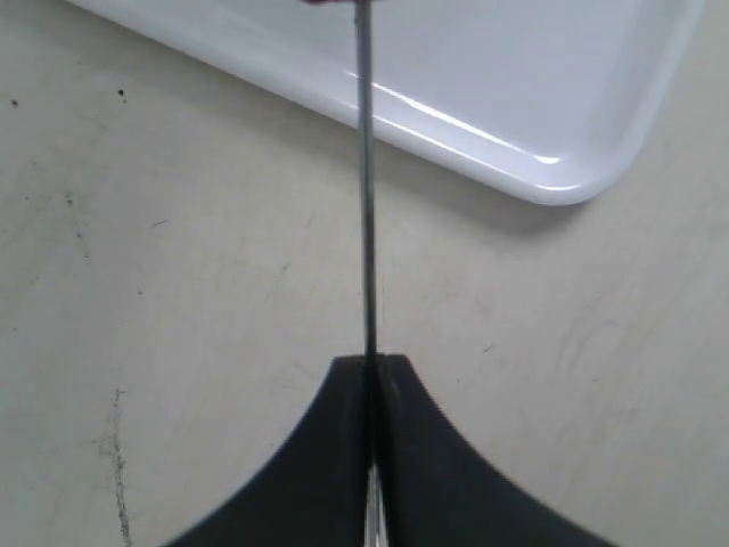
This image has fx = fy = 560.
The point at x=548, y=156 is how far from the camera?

205 mm

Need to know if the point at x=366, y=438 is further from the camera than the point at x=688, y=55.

No

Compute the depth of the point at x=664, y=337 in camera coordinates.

221 mm

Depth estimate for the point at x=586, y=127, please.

207 mm

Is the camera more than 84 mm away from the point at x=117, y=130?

Yes

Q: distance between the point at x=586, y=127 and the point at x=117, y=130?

166 mm

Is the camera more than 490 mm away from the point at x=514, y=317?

No

